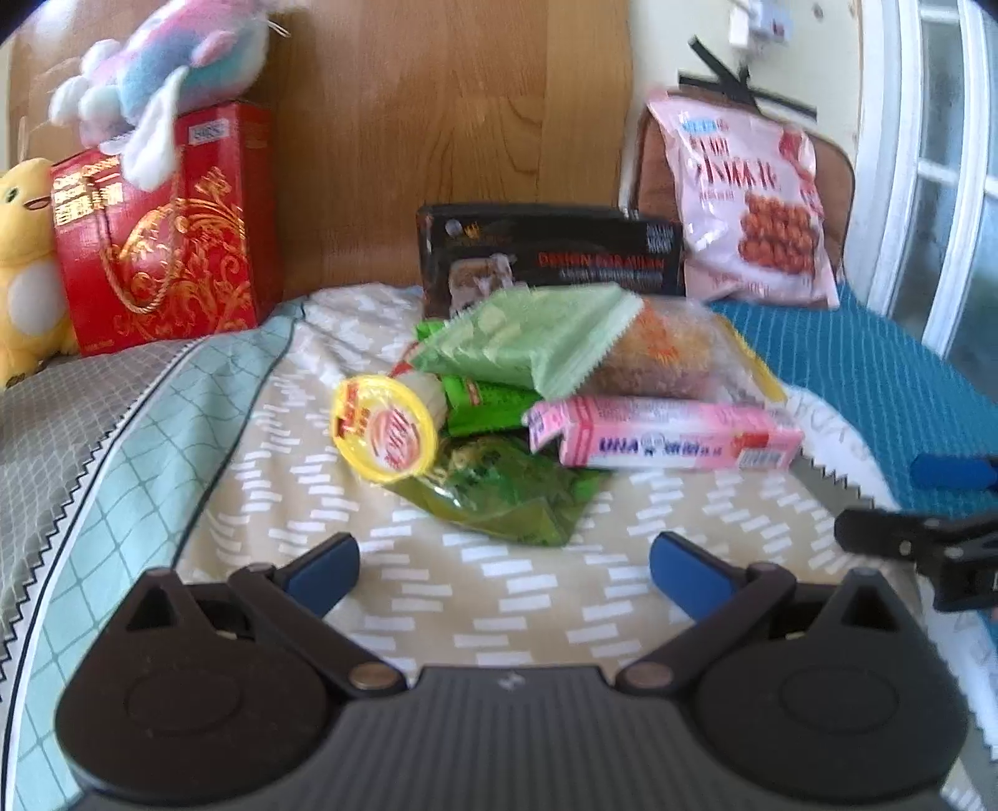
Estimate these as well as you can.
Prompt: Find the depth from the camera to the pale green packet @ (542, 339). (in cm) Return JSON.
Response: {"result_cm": 16.2}

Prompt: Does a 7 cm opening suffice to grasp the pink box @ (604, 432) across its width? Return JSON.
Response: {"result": true}

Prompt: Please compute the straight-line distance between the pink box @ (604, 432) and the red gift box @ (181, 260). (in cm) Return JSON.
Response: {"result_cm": 35.2}

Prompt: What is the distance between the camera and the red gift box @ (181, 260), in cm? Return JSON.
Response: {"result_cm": 29.0}

